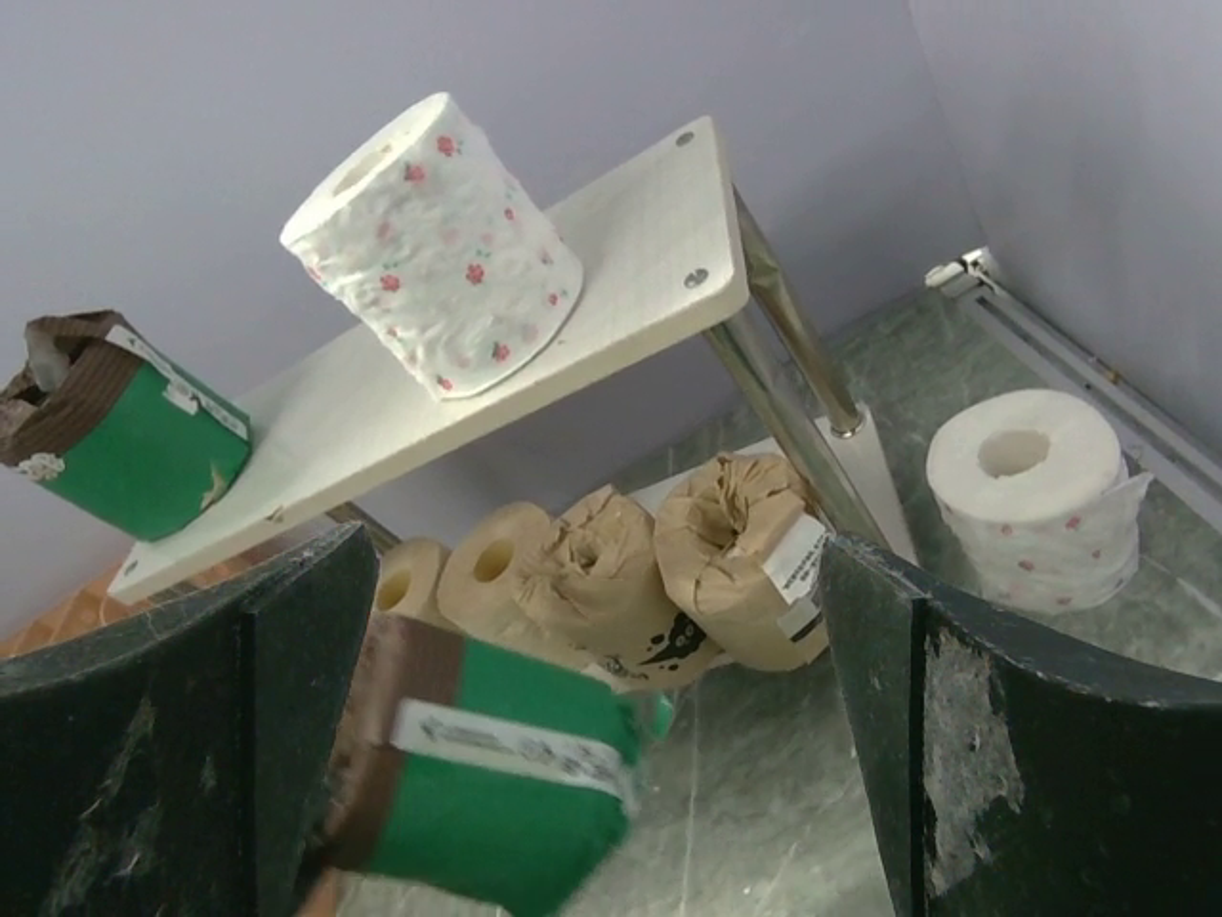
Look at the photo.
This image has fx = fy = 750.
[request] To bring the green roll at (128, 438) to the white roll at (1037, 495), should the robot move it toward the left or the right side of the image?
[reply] right
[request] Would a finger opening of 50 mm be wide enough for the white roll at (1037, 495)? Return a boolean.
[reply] false
